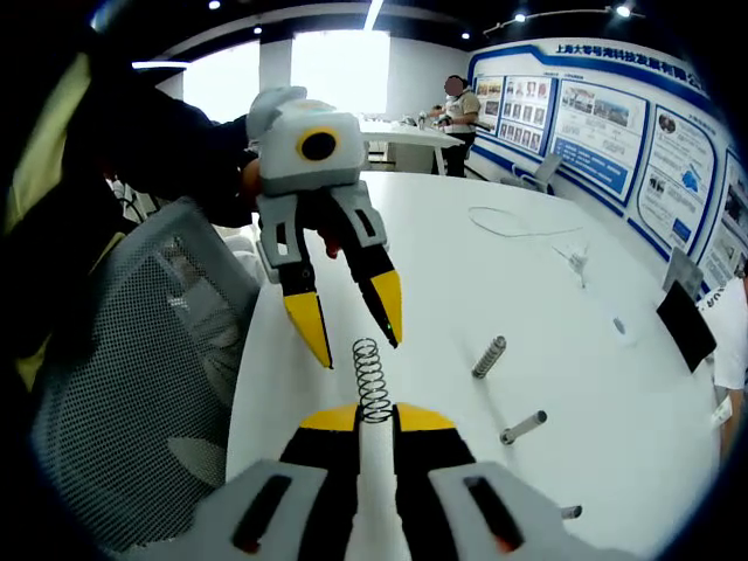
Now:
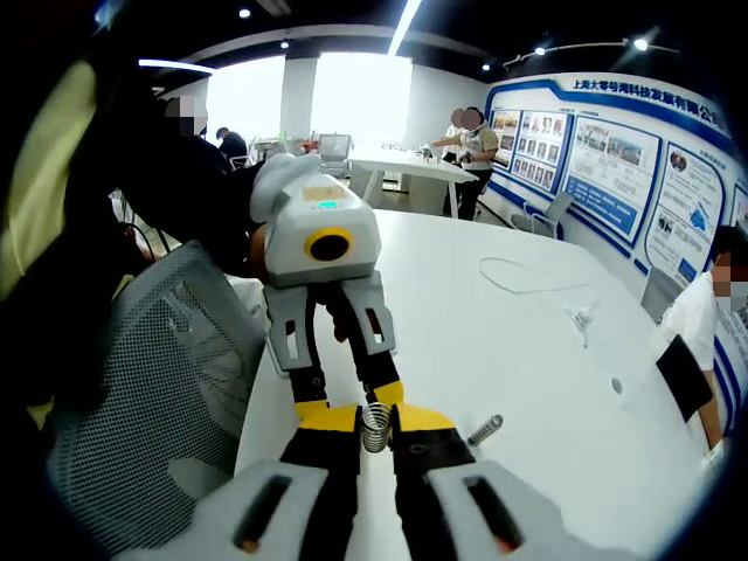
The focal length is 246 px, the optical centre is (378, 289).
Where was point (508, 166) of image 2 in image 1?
[495, 131]
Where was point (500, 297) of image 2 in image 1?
[492, 240]
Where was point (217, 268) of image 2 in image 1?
[209, 222]
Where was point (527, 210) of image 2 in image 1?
[516, 173]
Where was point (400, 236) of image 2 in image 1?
[389, 193]
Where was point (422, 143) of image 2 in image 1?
[406, 113]
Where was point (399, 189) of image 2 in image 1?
[385, 160]
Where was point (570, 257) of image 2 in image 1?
[561, 207]
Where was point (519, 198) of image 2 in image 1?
[507, 161]
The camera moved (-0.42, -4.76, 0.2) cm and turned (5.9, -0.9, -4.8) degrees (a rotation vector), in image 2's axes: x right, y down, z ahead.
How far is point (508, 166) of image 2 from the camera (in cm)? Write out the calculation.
Match in image 1: (495, 131)
Lens distortion: too large to triangulate
Estimated depth ≈ 309.0 cm
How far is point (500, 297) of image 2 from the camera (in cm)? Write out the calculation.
Match in image 1: (492, 240)
Lens distortion: too large to triangulate
Estimated depth ≈ 45.3 cm
